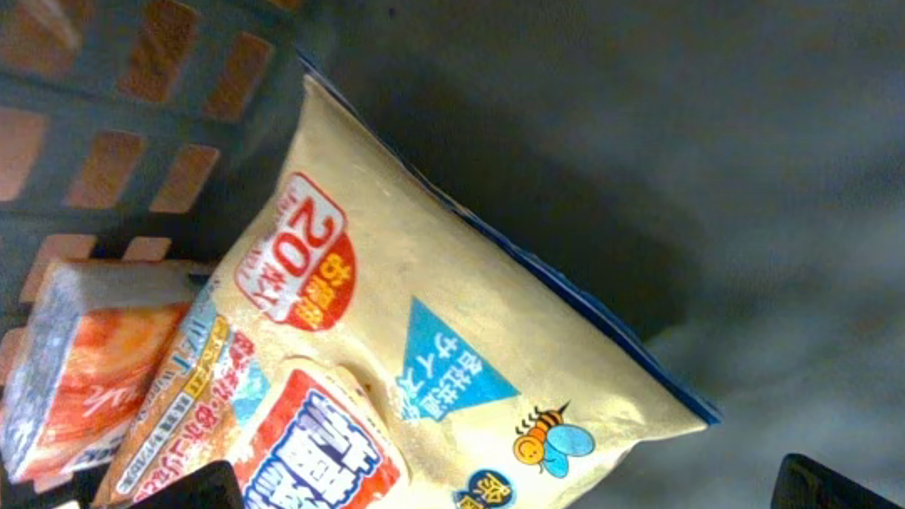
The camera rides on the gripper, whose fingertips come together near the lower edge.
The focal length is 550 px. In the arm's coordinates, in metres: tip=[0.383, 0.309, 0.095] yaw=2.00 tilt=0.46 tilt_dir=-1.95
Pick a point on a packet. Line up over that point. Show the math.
Packet: at (111, 305)
Going straight down, the gripper lands at: (553, 427)
Gap right in the picture ≈ -0.121 m
Gap up in the picture ≈ 0.024 m
Picture right, in the arm's axes = (cos(yaw), sin(yaw)) = (cos(2.00), sin(2.00)) = (-0.416, 0.909)
Picture up, in the arm's axes = (-sin(yaw), cos(yaw)) = (-0.909, -0.416)
Move = gap right × picture right + gap up × picture up = -0.121 × (-0.416, 0.909) + 0.024 × (-0.909, -0.416) = (0.029, -0.120) m
New position = tip + move = (0.383, 0.309) + (0.029, -0.120) = (0.412, 0.189) m
Distance to move = √(0.029² + (-0.120)²) = 0.123 m
Lined up already (within 0.02 m)? 0.123 ≥ 0.02, so no
